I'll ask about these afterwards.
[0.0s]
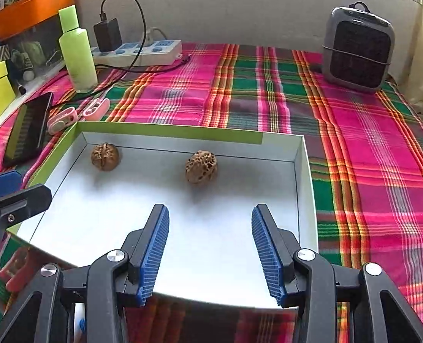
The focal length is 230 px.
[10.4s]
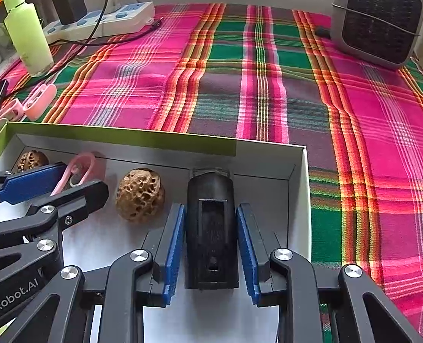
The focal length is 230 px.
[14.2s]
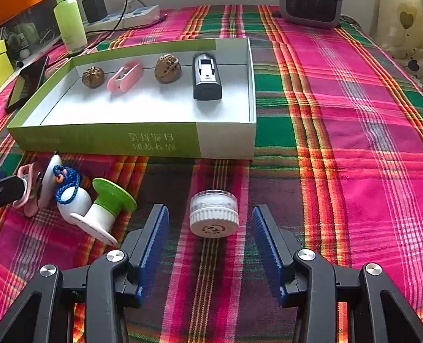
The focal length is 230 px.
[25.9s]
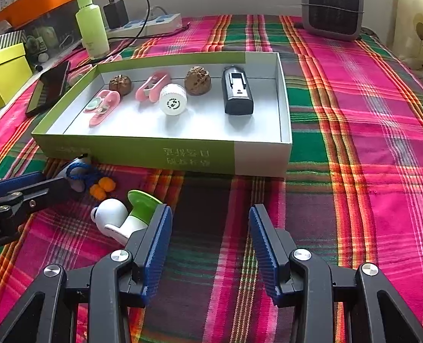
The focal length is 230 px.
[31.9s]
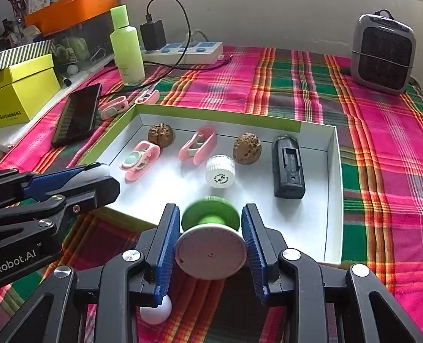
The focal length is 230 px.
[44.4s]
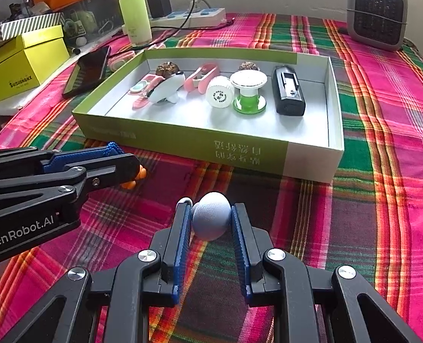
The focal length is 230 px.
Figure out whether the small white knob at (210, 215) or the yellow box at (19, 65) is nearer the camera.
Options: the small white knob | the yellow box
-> the small white knob
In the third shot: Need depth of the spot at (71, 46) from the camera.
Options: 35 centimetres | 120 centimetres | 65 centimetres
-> 35 centimetres
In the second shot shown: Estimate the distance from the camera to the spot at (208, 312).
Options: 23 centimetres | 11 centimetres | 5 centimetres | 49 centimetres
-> 11 centimetres
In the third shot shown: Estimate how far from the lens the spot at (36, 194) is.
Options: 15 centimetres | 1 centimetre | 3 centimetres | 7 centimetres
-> 15 centimetres
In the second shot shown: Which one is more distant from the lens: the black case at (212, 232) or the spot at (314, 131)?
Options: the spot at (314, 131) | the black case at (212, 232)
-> the spot at (314, 131)
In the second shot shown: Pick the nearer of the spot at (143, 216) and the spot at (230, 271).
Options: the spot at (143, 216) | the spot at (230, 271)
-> the spot at (230, 271)
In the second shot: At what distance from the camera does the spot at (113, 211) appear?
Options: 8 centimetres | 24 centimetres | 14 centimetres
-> 14 centimetres
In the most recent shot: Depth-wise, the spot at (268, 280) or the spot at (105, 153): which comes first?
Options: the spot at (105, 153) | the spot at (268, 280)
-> the spot at (268, 280)
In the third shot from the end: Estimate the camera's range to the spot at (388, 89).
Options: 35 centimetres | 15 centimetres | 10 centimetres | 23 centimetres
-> 23 centimetres
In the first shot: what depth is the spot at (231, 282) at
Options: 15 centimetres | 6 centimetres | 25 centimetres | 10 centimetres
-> 15 centimetres
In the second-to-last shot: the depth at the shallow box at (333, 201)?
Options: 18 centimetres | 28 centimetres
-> 18 centimetres
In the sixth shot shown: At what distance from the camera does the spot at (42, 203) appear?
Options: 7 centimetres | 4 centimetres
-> 7 centimetres
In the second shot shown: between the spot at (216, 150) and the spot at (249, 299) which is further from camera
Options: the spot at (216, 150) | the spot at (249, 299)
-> the spot at (216, 150)
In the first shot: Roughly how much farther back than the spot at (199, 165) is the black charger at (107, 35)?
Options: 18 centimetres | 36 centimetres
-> 18 centimetres
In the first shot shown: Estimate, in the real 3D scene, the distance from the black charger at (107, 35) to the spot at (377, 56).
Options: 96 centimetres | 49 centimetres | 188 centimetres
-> 49 centimetres
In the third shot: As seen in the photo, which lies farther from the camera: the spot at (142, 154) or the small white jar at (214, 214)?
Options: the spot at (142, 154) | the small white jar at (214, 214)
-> the spot at (142, 154)
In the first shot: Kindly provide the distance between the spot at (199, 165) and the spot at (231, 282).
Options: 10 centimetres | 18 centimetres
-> 10 centimetres
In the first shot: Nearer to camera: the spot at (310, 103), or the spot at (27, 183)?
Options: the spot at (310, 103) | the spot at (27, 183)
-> the spot at (27, 183)
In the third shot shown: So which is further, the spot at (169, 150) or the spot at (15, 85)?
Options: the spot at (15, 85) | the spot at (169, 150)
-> the spot at (15, 85)
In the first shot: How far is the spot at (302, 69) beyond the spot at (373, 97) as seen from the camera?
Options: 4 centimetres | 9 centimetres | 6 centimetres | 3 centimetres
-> 6 centimetres
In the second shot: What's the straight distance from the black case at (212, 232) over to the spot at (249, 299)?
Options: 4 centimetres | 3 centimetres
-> 4 centimetres
